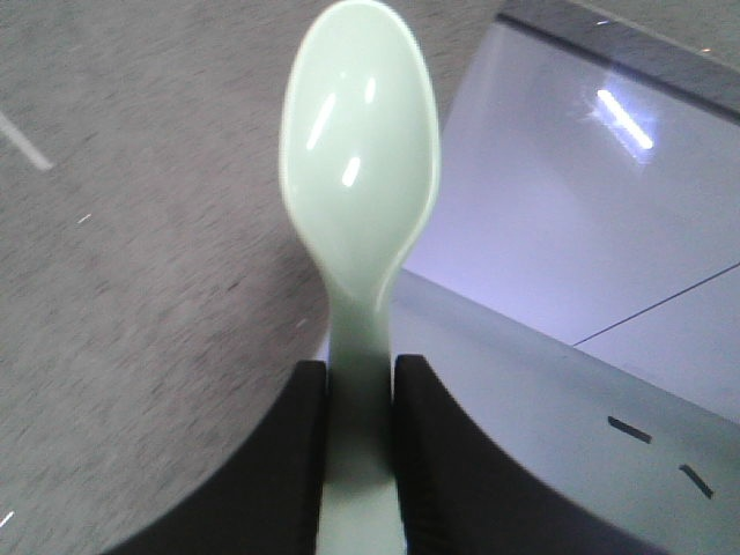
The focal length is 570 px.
Prompt: Nearer to camera: the mint-green spoon at pixel [361, 152], or pixel [221, 139]?
Response: The mint-green spoon at pixel [361, 152].

Prompt: distance from camera to pixel [702, 377]? I need it in millimetres.
Response: 922 millimetres.

Prompt: What distance is pixel [206, 449] from the camera at? I need it in millimetres.
Response: 313 millimetres.

Prompt: pixel [518, 317] or pixel [702, 143] nearer to camera
Response: Pixel [702, 143].

Prompt: Could you estimate how far pixel [108, 435] is from the camera? I need it in millimetres.
Response: 311 millimetres.

Prompt: What is the depth value of pixel [601, 66]? I need it in millimetres.
Response: 494 millimetres.

